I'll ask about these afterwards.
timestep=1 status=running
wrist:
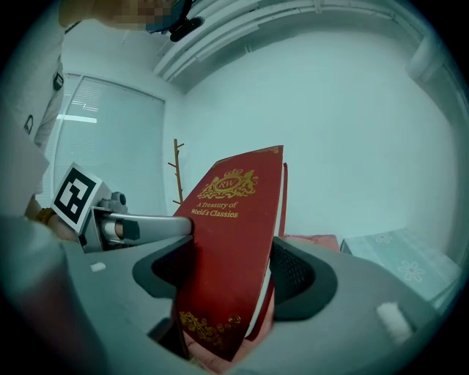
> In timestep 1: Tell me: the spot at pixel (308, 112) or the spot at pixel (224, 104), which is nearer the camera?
the spot at pixel (308, 112)
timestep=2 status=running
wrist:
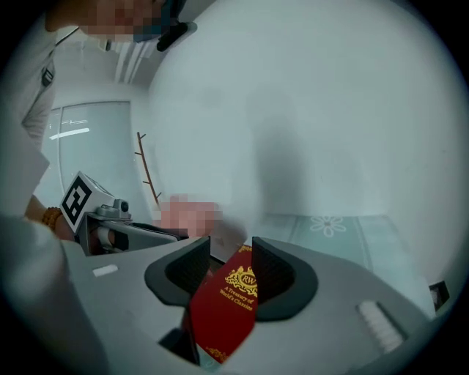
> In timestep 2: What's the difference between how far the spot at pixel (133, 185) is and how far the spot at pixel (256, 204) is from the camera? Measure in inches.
~25.4 inches
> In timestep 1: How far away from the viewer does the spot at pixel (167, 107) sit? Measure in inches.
~45.7 inches
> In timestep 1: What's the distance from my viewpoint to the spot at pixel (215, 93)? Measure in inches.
~41.9 inches
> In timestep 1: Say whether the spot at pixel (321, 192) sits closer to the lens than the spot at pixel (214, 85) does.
yep
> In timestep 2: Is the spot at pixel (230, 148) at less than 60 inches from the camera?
yep
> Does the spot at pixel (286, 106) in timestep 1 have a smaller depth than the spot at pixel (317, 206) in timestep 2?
nope
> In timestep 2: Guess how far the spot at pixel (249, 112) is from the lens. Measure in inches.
~19.9 inches
